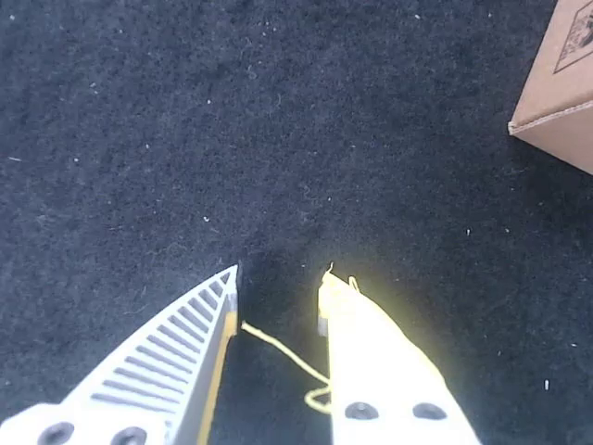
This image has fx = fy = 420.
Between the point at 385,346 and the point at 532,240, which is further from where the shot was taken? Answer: The point at 532,240.
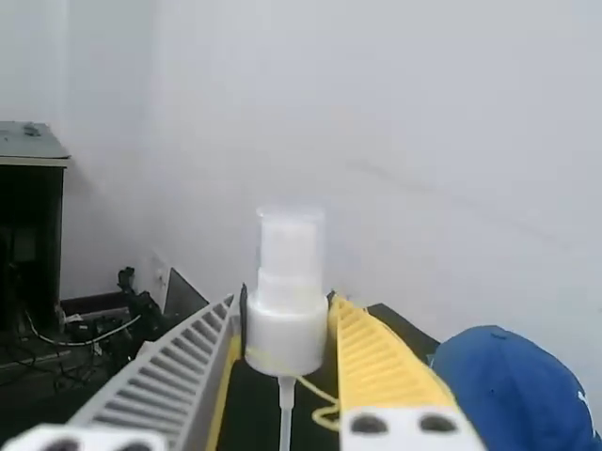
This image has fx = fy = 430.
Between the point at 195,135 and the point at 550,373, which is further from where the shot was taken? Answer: The point at 195,135.
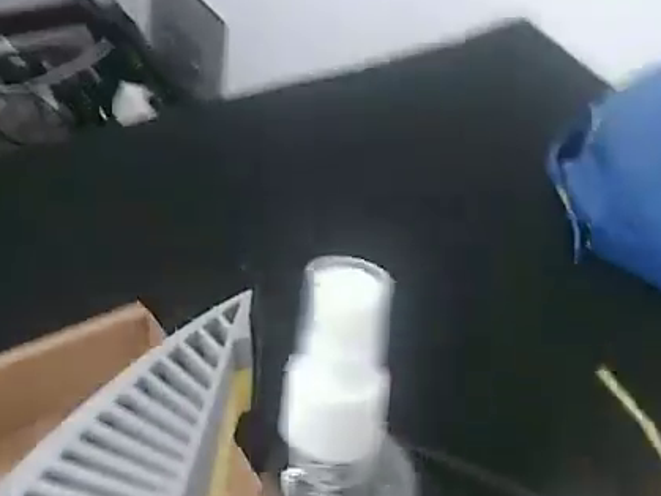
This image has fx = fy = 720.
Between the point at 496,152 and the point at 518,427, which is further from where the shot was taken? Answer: The point at 496,152.
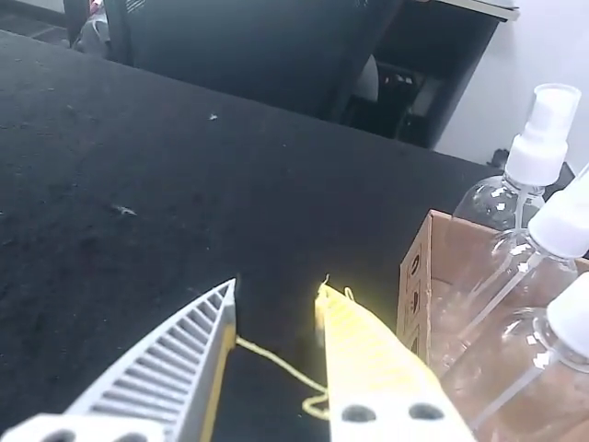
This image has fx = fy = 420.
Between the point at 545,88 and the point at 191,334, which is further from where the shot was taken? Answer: The point at 545,88.
